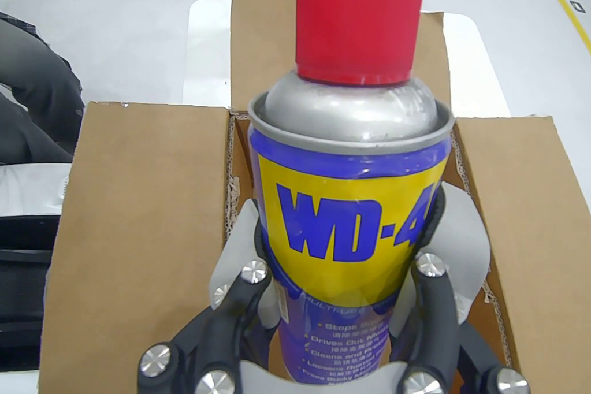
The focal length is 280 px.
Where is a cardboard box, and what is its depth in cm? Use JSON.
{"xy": [159, 182], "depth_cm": 22.2}
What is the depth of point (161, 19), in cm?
114.5
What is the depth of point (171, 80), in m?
1.062
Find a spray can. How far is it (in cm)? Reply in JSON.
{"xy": [349, 140], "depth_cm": 6.9}
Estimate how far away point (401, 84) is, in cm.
7.6
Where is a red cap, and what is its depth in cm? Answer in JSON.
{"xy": [360, 0], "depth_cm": 6.2}
